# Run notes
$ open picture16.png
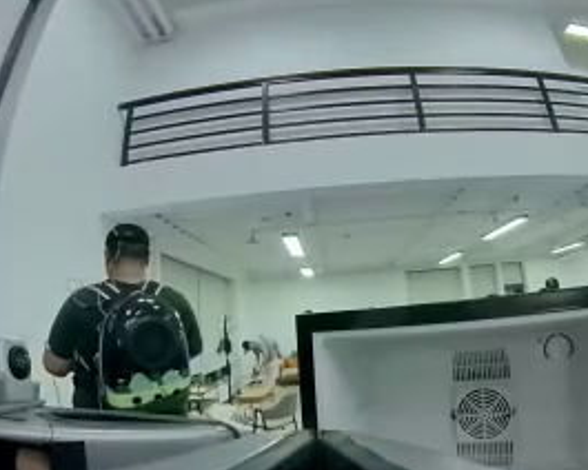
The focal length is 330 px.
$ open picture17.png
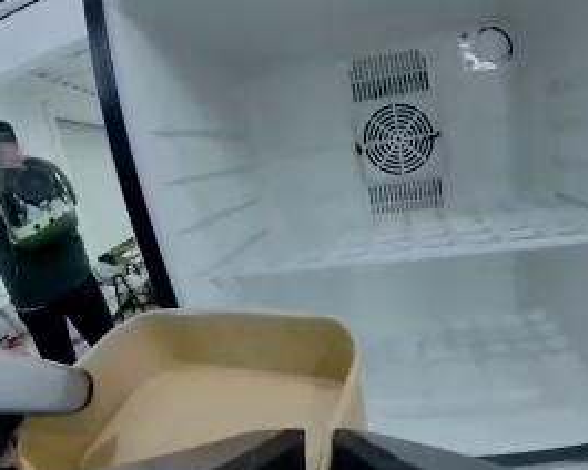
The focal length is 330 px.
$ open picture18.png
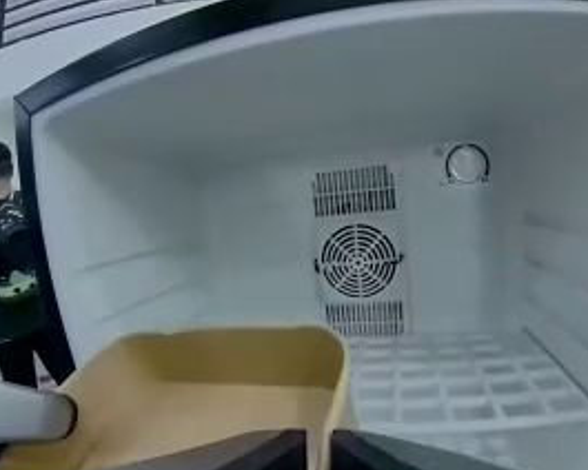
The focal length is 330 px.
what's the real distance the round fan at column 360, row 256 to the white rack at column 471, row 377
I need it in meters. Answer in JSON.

{"answer_m": 0.16}

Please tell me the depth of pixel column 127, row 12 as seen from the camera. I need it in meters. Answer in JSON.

{"answer_m": 2.33}

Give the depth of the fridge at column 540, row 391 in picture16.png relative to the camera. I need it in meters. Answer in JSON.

{"answer_m": 0.40}

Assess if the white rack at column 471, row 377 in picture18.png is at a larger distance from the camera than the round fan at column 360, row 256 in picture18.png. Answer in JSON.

{"answer": false}

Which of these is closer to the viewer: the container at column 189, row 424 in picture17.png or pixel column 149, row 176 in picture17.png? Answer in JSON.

{"answer": "container at column 189, row 424 in picture17.png"}

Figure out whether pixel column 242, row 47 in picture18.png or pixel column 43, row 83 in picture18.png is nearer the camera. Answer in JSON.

{"answer": "pixel column 242, row 47 in picture18.png"}

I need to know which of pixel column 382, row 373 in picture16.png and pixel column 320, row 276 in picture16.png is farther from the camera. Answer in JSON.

{"answer": "pixel column 320, row 276 in picture16.png"}

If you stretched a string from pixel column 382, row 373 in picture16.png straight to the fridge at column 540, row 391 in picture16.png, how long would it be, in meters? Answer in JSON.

{"answer_m": 0.25}

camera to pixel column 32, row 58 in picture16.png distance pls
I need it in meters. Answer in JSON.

{"answer_m": 2.19}

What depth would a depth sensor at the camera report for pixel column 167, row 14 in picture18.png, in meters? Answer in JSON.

{"answer_m": 2.36}

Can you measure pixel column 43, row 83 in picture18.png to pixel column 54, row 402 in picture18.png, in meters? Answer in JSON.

{"answer_m": 0.20}

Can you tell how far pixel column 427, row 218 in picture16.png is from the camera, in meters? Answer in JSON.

{"answer_m": 4.05}

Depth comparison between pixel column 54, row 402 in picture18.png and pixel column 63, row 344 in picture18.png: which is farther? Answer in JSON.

{"answer": "pixel column 63, row 344 in picture18.png"}

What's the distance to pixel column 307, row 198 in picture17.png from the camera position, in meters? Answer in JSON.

{"answer_m": 0.43}

